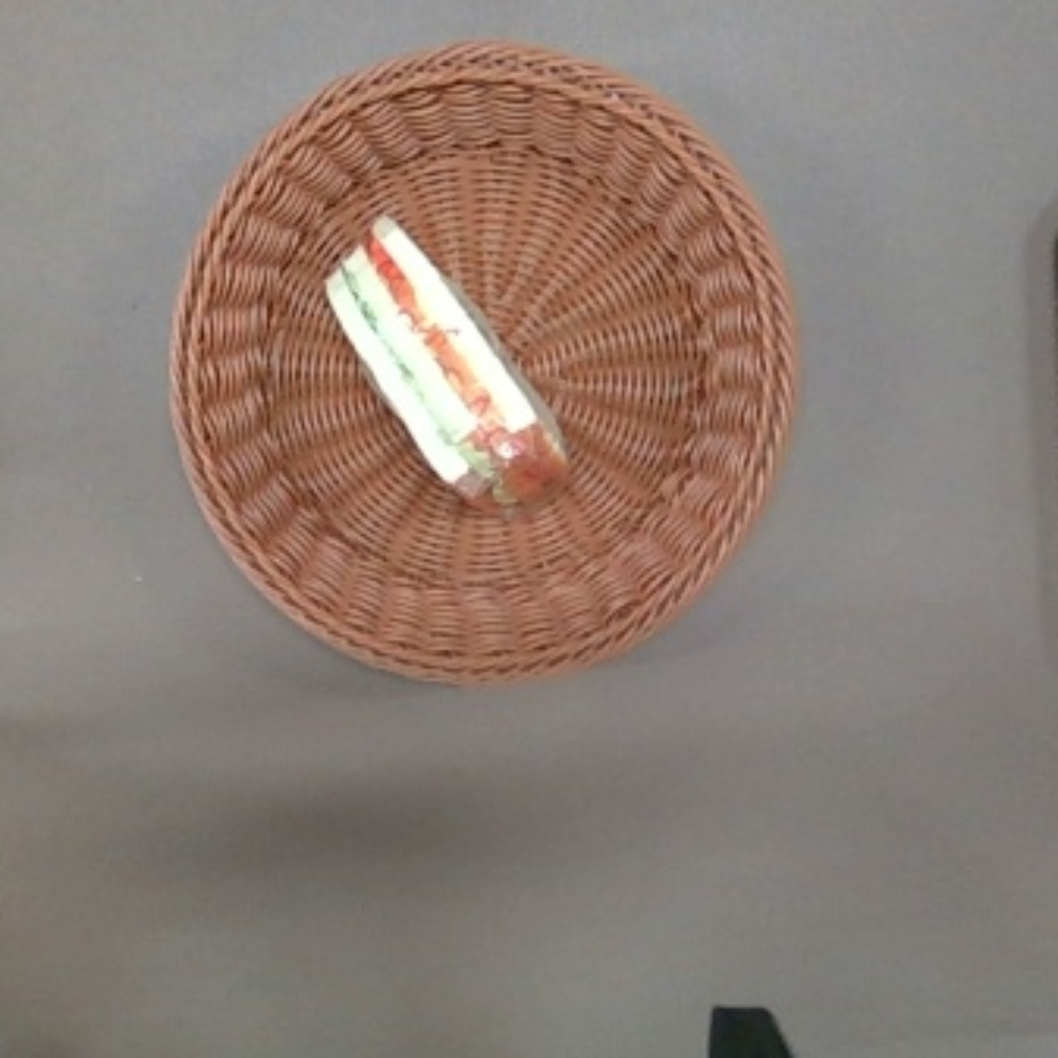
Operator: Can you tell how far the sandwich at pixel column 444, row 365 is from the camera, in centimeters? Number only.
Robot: 52.2
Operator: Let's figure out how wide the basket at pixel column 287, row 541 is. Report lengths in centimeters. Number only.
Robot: 29.3
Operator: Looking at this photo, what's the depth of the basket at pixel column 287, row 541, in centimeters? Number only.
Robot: 61.0
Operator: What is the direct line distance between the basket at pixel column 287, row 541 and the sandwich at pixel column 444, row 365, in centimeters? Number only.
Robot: 13.7
